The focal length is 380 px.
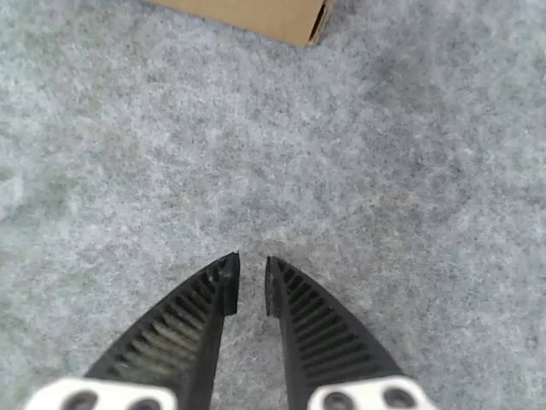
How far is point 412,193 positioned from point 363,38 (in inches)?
2.48

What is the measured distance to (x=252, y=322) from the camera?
0.136 meters

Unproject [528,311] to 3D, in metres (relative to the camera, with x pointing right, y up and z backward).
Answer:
(0.094, -0.040, -0.147)

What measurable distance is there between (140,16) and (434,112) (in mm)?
116

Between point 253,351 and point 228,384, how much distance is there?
0.046 ft

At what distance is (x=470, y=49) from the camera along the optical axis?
0.153 metres

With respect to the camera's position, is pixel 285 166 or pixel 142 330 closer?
pixel 142 330

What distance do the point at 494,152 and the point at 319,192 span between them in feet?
0.233

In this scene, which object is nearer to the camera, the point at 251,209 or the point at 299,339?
the point at 299,339

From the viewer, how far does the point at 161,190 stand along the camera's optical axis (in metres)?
0.137

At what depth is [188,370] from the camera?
81 millimetres

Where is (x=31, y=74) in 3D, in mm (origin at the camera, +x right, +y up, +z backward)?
(-89, 46, -137)

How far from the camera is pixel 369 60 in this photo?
14.9 cm

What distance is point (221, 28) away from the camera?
0.476ft

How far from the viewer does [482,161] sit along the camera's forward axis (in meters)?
0.150

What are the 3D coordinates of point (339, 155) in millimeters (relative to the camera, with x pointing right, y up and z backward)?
(22, 19, -144)

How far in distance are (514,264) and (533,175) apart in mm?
36

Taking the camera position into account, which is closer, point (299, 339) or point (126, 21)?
point (299, 339)

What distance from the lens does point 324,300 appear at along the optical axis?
108 mm

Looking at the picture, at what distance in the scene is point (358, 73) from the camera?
14.8 cm

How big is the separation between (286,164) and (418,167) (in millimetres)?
51
